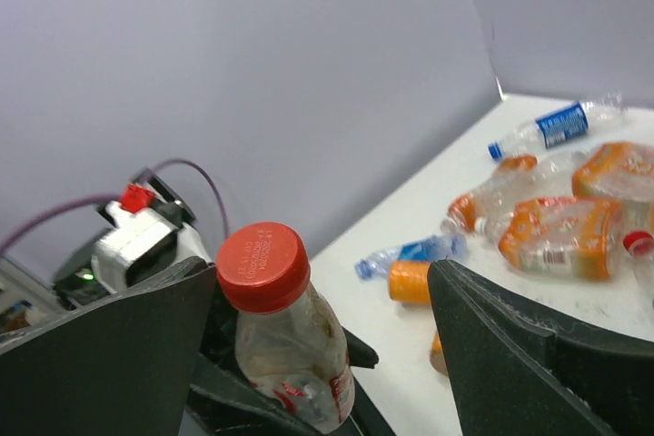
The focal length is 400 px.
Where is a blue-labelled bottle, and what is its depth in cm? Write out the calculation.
Position in the image: (589, 115)
Edge pixels: (551, 113), (562, 143)
Size in the image = √((562 − 551)² + (143 − 113)²) = 32 px
Real size ≈ 6.1 cm
Distance from the camera = focal length × real size / size in the image = 400 × 6.1 / 32 = 76.2 cm
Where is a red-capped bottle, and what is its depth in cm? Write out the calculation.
Position in the image: (292, 341)
Edge pixels: (235, 354), (331, 309)
Size in the image = √((331 − 235)² + (354 − 309)²) = 106 px
Real size ≈ 5.8 cm
Distance from the camera = focal length × real size / size in the image = 400 × 5.8 / 106 = 21.9 cm
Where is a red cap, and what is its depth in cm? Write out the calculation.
Position in the image: (262, 261)
Edge pixels: (219, 282), (306, 253)
Size in the image = √((306 − 219)² + (282 − 253)²) = 92 px
Real size ≈ 3.6 cm
Distance from the camera = focal length × real size / size in the image = 400 × 3.6 / 92 = 15.7 cm
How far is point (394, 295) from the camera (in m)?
0.61
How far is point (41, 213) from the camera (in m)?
0.64
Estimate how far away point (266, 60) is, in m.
0.72
